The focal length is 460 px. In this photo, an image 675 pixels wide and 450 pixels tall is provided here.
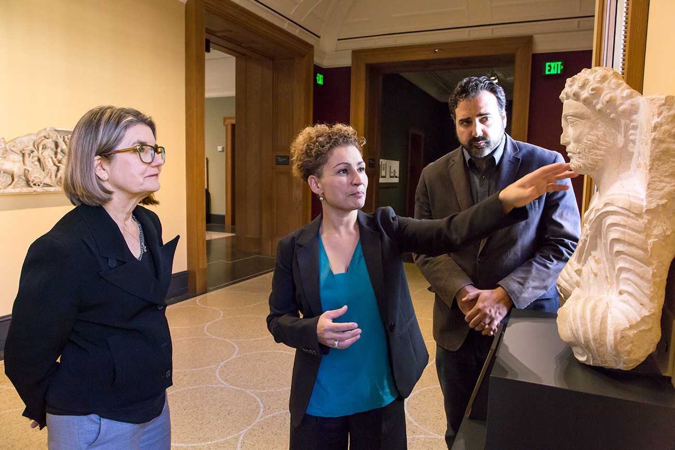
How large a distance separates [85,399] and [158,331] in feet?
0.80

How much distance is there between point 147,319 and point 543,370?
1044mm

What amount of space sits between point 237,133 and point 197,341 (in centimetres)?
454

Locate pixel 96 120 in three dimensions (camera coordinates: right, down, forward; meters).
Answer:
(-0.68, -0.30, 1.29)

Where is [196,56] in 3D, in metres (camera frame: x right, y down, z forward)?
(-1.45, -1.74, 4.71)

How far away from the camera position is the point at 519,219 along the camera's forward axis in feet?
4.08

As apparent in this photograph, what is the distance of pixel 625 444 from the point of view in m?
0.87

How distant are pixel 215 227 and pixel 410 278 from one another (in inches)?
248

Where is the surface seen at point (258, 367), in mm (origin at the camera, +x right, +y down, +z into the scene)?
(-549, 989, 3174)

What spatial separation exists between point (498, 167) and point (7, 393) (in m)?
2.99

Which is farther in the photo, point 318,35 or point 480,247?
point 318,35

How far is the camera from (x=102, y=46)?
388 centimetres

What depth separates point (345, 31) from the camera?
6.79m

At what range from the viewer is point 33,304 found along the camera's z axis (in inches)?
44.8

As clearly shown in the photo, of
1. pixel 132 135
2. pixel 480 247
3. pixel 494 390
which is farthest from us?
pixel 480 247

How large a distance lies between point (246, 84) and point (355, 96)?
1.76 m

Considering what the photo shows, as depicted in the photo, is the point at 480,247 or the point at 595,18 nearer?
the point at 480,247

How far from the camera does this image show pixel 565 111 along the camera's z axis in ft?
3.71

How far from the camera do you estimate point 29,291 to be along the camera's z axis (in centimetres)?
114

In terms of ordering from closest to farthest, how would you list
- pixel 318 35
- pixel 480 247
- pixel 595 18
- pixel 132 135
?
pixel 132 135 → pixel 480 247 → pixel 595 18 → pixel 318 35

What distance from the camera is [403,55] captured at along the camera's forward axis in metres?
6.45

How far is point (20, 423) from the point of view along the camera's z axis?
2.39 m

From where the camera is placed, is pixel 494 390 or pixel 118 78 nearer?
pixel 494 390
